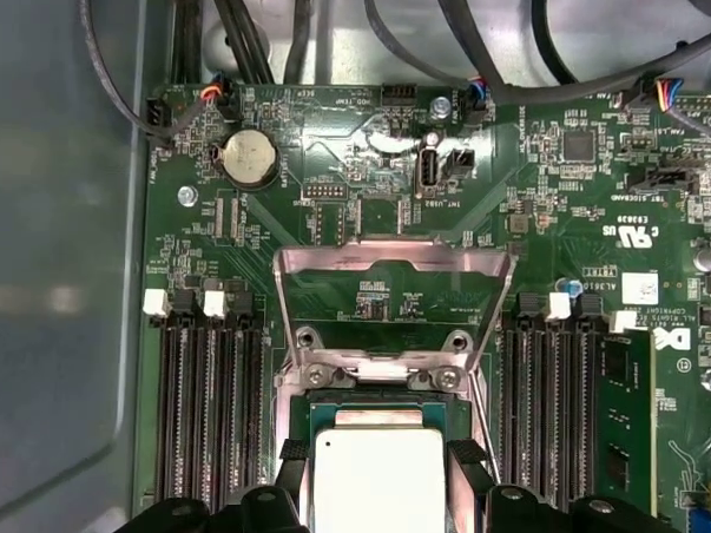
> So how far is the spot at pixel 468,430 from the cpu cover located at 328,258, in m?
0.090m.
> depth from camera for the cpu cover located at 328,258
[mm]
120mm.
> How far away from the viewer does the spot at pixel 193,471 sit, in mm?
166mm.
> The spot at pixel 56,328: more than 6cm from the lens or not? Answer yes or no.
Yes.
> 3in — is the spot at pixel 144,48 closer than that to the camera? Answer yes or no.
No.
